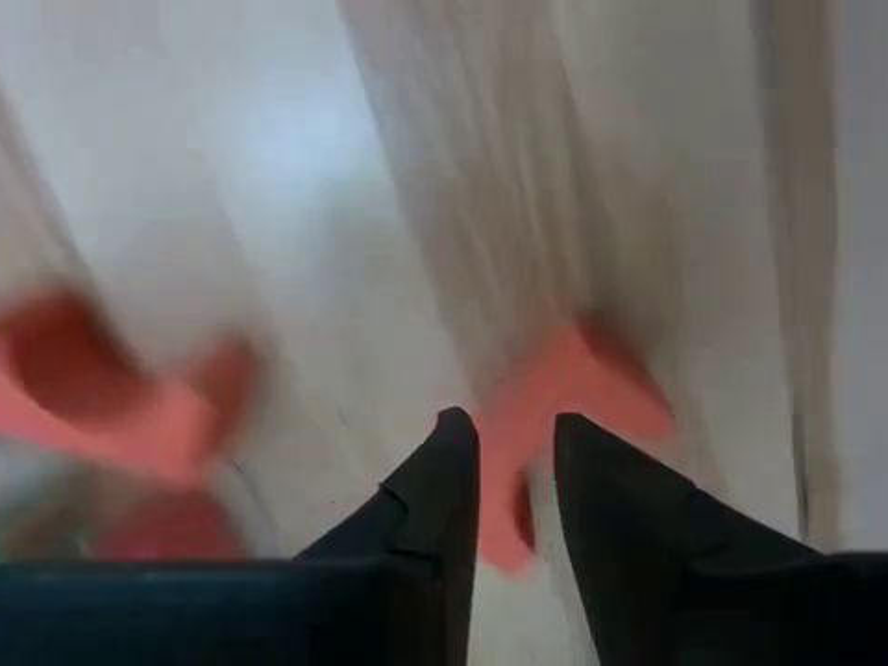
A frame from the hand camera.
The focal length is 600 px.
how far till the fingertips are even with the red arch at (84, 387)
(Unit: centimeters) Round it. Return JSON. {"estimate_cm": 5}
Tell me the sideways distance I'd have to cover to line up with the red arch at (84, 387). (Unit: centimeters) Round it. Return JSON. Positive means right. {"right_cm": -11}
